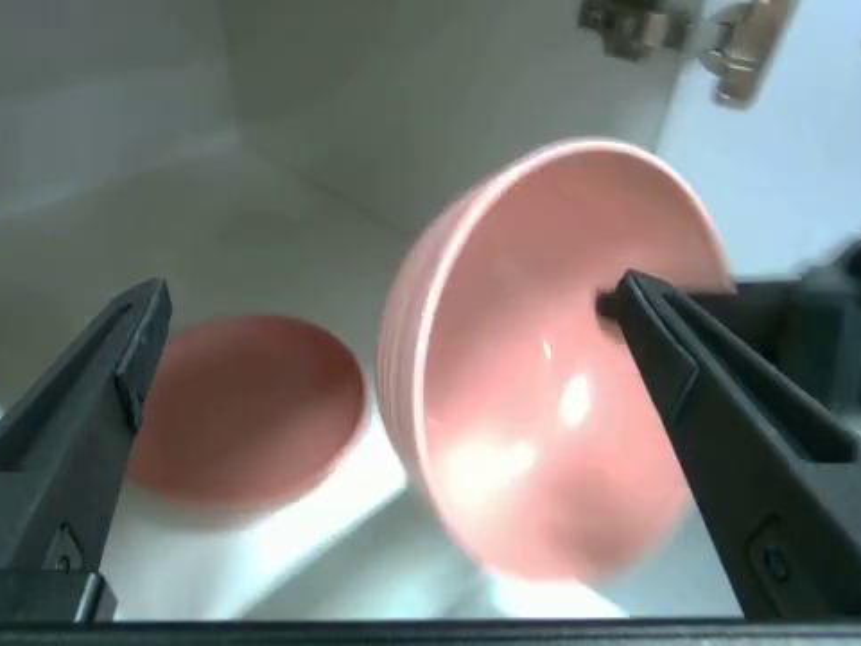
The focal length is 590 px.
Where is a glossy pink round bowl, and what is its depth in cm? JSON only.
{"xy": [530, 440], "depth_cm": 24.9}
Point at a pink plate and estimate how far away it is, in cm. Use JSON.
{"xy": [255, 402], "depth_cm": 40.0}
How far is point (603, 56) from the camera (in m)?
0.348
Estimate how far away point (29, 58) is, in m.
0.534
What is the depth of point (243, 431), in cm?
38.2
